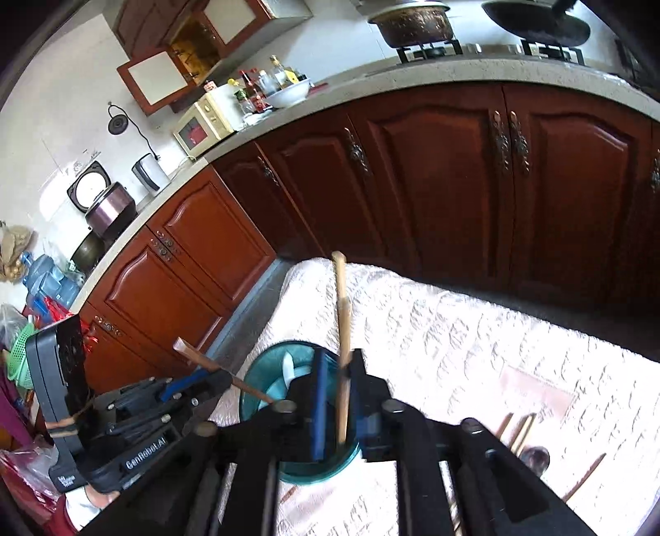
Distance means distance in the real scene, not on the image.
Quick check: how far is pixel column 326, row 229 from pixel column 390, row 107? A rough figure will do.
That's roughly 60 centimetres.

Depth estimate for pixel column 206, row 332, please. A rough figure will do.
It's roughly 120 centimetres from the lens.

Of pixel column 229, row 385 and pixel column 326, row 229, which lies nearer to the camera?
I'd say pixel column 229, row 385.

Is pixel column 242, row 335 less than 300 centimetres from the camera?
Yes.

